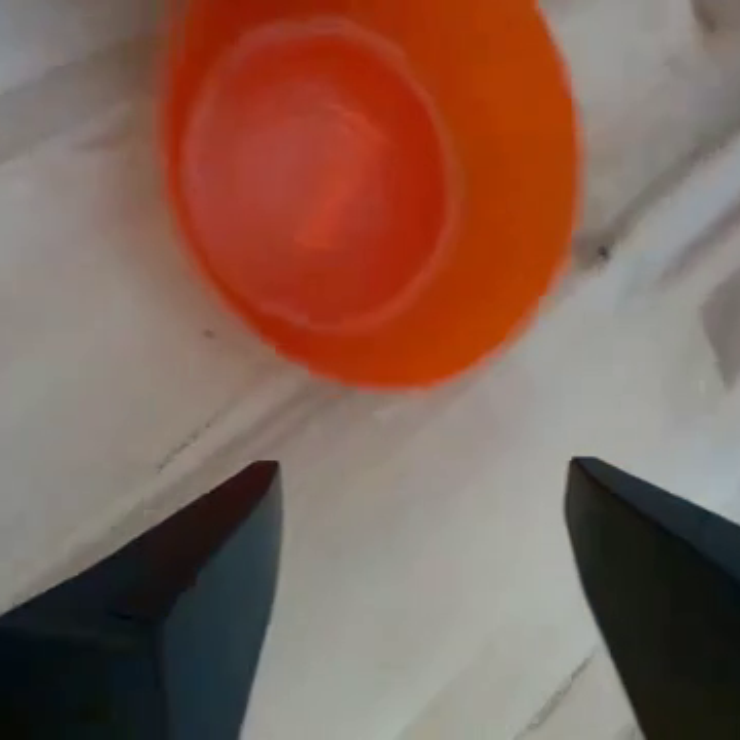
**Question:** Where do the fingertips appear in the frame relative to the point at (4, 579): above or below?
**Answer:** above

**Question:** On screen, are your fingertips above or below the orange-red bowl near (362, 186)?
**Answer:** below

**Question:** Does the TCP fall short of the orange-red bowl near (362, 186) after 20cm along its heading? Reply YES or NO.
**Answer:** NO

